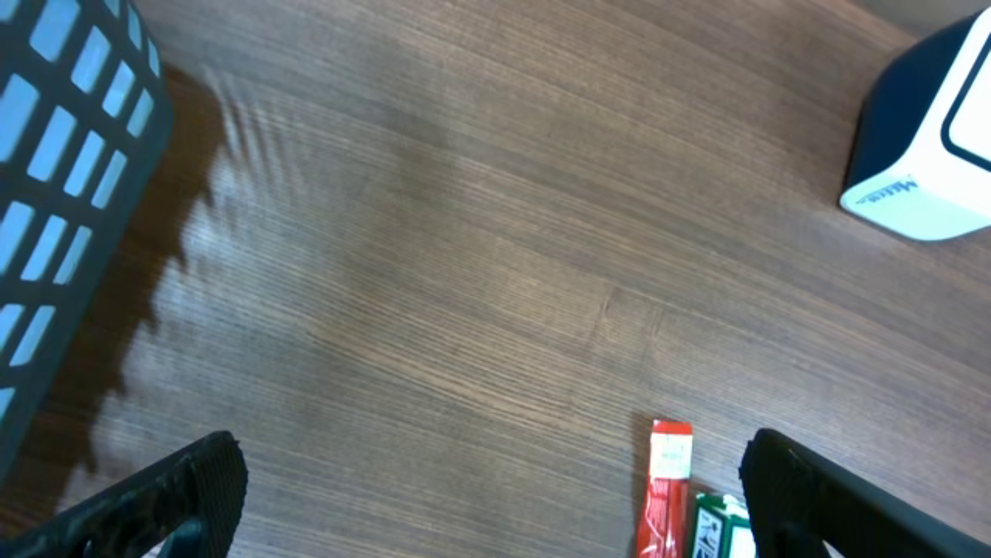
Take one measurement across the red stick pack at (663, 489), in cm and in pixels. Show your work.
True size ~ 2.5 cm
Edge pixels: (648, 488), (688, 492)
Size in the image = sqrt((688 - 648)**2 + (492 - 488)**2) = 40 px
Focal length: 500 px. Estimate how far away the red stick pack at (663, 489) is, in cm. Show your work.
Distance = focal length * true size / size in the image = 500 * 2.5 / 40 = 31.2 cm
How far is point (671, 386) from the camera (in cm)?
31.7
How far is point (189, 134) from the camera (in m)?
0.28
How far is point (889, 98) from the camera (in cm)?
34.0
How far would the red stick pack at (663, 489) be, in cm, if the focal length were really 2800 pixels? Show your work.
Distance = focal length * true size / size in the image = 2800 * 2.5 / 40 = 175.0 cm
